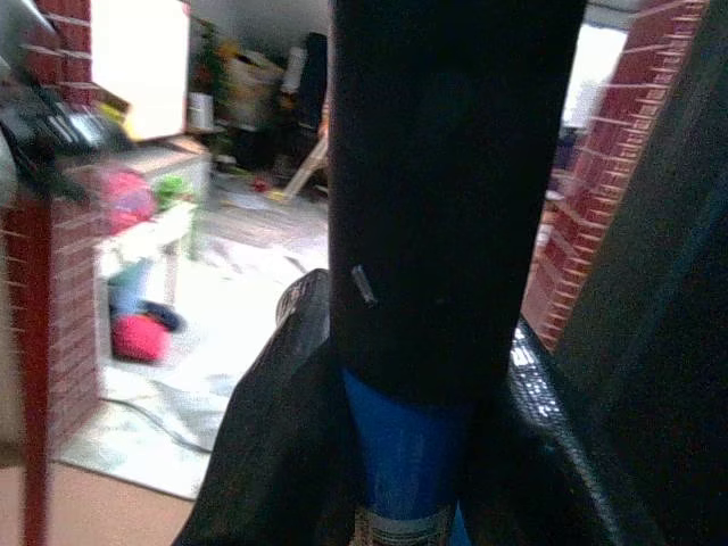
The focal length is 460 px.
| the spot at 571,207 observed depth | 28.5 in |
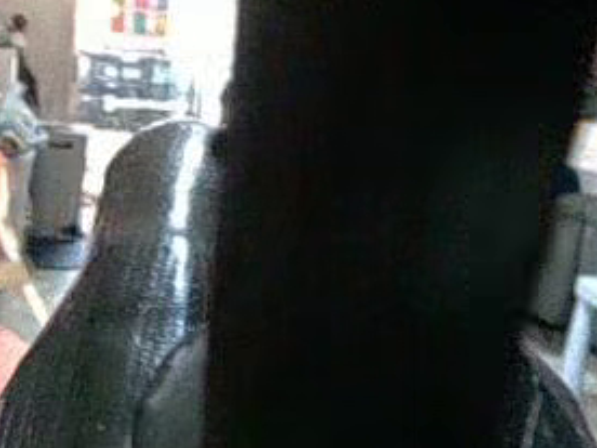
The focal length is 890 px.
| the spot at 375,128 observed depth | 2.1 in |
